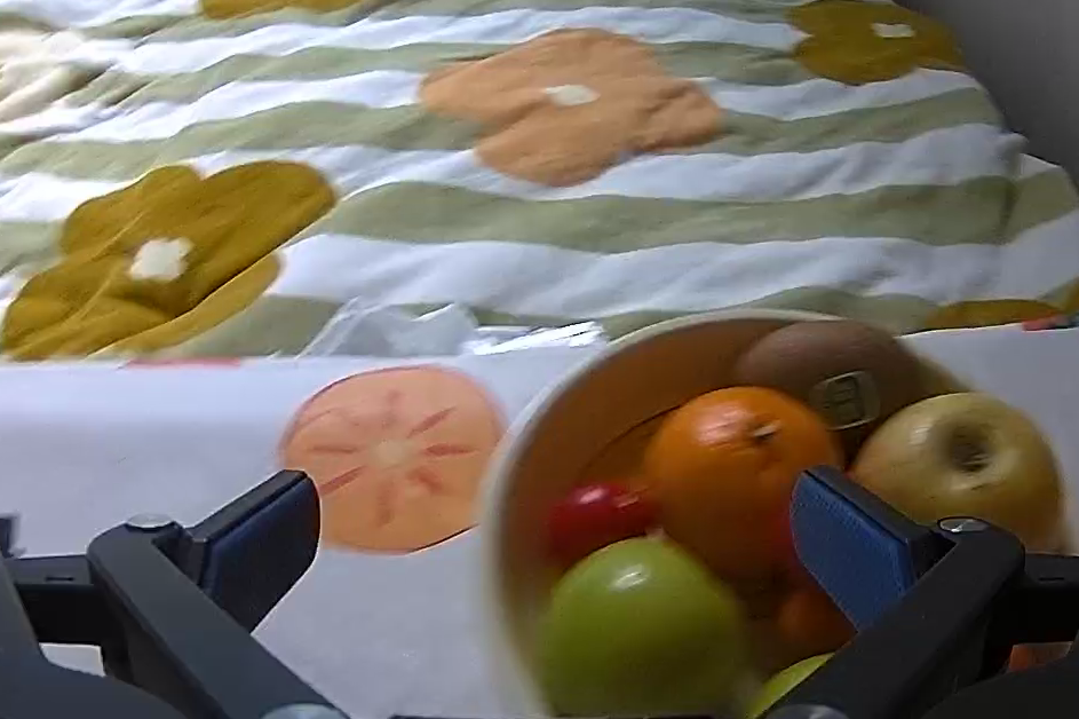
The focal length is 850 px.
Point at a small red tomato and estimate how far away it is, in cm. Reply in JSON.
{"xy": [598, 514], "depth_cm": 24.1}
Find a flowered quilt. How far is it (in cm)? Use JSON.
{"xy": [179, 148], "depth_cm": 75.2}
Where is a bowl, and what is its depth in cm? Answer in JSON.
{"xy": [592, 426], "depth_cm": 28.5}
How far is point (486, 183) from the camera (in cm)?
71.1
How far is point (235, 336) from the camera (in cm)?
55.6
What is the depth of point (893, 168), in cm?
73.5
